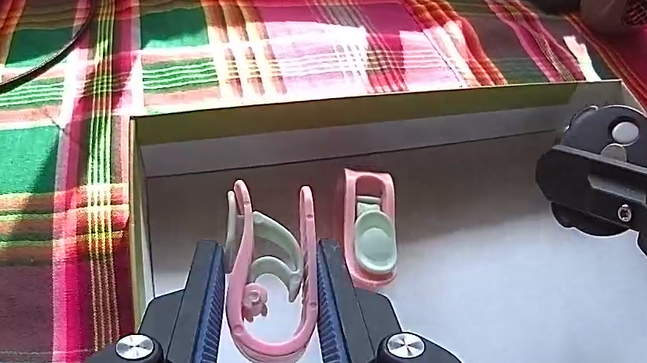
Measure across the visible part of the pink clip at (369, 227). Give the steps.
True span ~ 1.7 cm
Opposite edges: (342, 229), (394, 227)
Span in the image = sqrt((394 - 342)**2 + (229 - 227)**2) = 52 px
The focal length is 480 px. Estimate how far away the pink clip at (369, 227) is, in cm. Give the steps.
Depth = focal length * true span / span in the image = 480 * 1.7 / 52 = 15.7 cm
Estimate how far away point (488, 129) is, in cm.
20.5
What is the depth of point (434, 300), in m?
0.159
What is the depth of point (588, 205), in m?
0.118
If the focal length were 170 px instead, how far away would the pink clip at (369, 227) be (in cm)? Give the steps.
Depth = focal length * true span / span in the image = 170 * 1.7 / 52 = 5.6 cm
